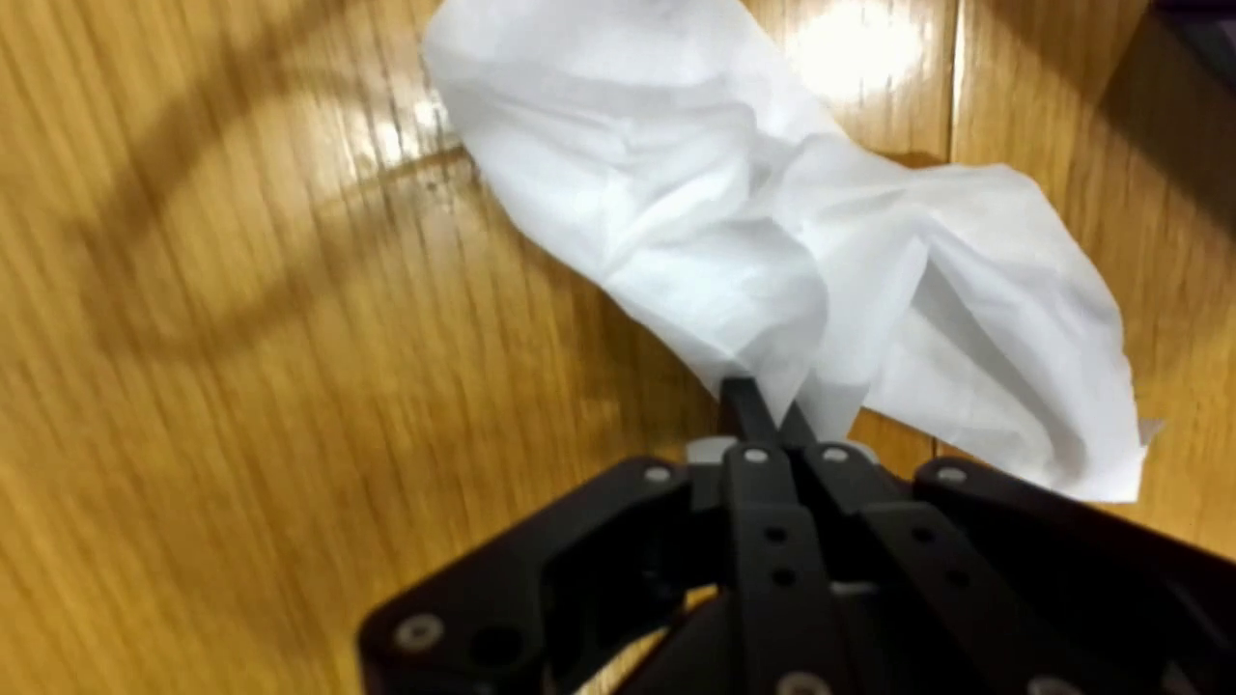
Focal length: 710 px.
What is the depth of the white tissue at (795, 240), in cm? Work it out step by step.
Physical span ≈ 6.4 cm
Edge pixels: (706, 386), (854, 144)
Span in the image = √((854 − 706)² + (386 − 144)²) = 284 px
Distance = focal length × physical span / span in the image = 710 × 6.4 / 284 = 16.0 cm
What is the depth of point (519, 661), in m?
0.087
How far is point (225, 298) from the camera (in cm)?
17.2
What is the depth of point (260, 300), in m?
0.172
